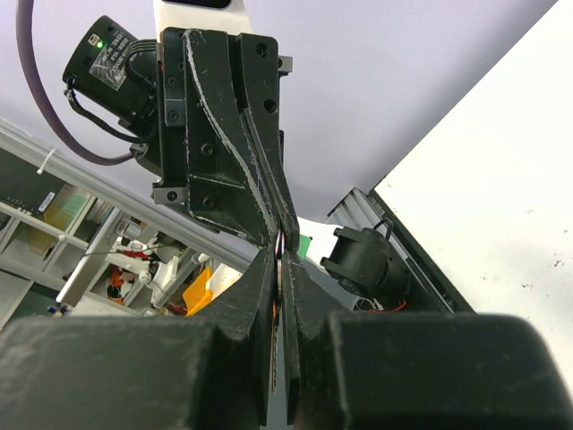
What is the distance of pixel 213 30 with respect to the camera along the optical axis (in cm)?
18.0

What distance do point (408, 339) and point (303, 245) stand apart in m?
0.47

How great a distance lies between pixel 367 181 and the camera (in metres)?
0.80

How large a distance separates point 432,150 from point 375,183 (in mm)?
165

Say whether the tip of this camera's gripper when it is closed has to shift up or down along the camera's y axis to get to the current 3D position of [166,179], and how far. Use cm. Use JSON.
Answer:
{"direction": "up", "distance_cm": 3.9}

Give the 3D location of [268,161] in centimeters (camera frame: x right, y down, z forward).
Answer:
(-0.8, -2.4, 16.4)

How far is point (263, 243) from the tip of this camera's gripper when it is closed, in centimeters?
1.0

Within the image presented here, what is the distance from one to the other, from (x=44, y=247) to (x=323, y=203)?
2.60 m

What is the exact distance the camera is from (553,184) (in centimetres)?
45.1

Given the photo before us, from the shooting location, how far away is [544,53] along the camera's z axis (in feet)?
1.87

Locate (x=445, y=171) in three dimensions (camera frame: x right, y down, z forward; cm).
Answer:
(27.8, -7.3, 60.8)

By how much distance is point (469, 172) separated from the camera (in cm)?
56.8

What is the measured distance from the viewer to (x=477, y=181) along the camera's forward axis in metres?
0.55

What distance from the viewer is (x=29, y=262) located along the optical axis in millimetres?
2609

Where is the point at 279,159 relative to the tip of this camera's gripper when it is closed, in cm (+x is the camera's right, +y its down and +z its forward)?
(0.1, -4.5, 1.9)

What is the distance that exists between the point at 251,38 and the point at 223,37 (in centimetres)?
1.5

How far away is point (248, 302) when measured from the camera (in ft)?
0.29

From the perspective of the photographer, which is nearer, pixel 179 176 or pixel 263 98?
pixel 263 98

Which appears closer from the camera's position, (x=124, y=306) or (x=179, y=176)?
(x=179, y=176)

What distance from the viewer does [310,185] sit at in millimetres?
782

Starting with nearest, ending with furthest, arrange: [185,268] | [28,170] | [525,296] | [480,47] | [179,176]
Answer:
1. [179,176]
2. [525,296]
3. [480,47]
4. [28,170]
5. [185,268]

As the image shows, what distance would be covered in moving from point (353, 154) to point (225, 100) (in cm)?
61.4

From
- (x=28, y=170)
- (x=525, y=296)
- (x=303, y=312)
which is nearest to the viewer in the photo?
(x=303, y=312)

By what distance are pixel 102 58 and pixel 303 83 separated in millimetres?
487

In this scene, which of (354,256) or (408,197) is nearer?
(354,256)

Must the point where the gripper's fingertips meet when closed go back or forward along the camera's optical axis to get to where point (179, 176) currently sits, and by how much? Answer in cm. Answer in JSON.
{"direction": "forward", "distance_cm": 6.1}

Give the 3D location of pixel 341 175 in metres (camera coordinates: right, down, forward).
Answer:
(0.125, -0.085, 0.778)
